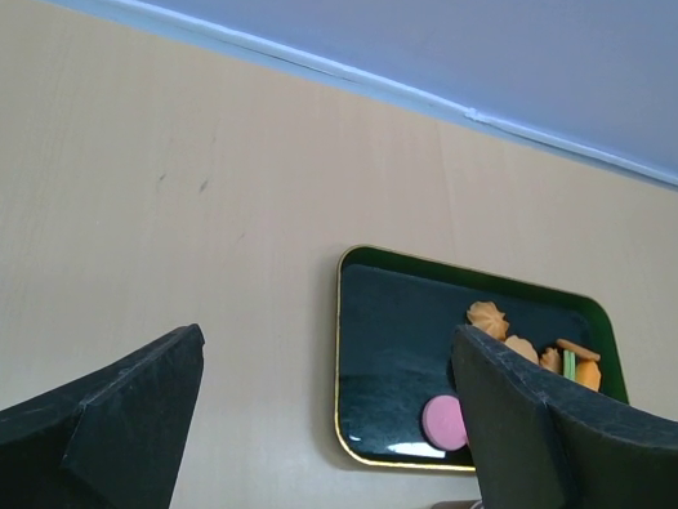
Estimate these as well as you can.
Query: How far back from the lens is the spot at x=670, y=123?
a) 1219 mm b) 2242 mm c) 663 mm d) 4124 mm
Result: c
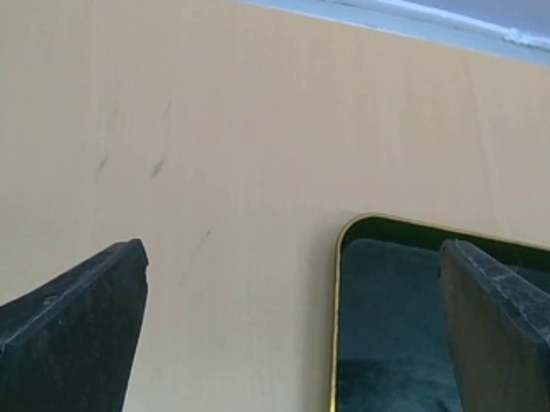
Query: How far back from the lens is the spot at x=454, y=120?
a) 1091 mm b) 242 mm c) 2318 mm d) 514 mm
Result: d
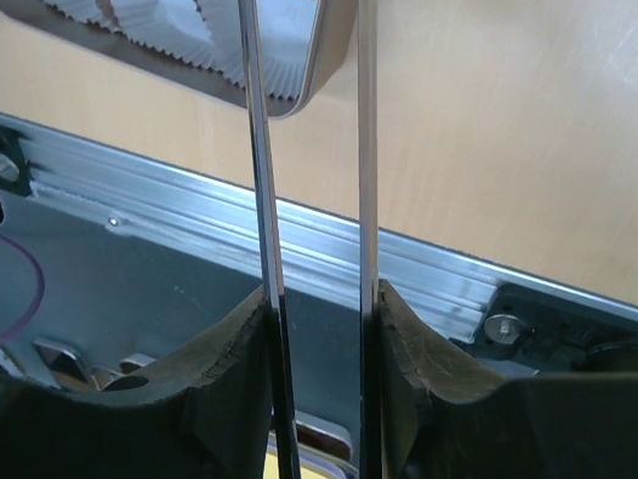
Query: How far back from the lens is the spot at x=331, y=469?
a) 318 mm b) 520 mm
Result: b
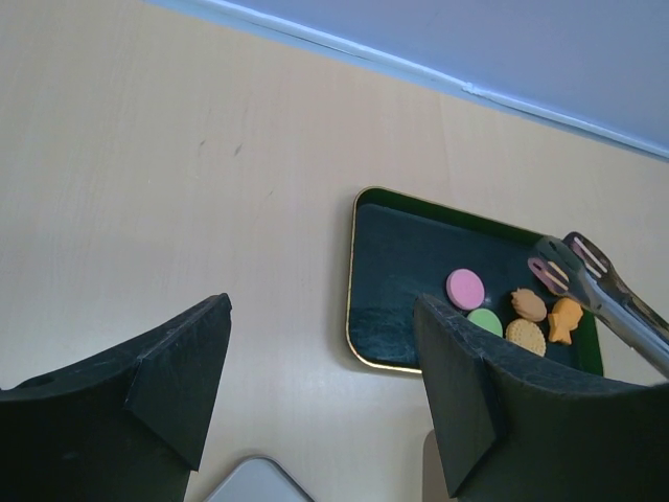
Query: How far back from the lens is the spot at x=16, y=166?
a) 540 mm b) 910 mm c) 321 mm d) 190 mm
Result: c
